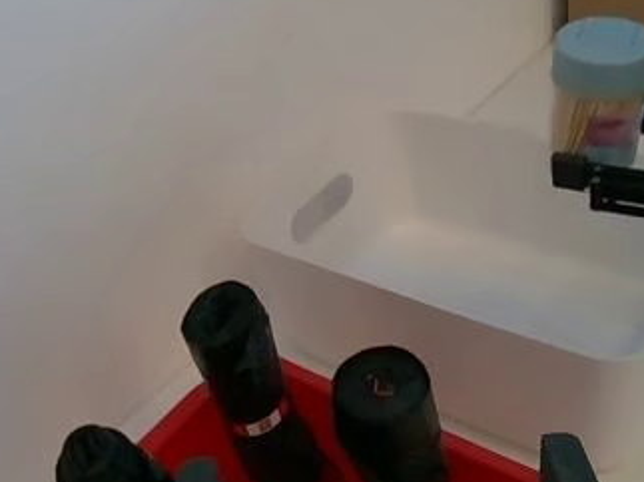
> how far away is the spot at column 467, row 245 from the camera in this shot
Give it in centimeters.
66.8cm
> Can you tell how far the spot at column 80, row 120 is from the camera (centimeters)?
49.3cm
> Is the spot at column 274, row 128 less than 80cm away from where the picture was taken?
Yes
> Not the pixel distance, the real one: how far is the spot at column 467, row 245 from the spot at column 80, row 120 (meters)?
0.335m
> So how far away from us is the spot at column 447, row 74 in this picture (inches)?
31.6in
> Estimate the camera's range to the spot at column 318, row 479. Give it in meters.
0.500m
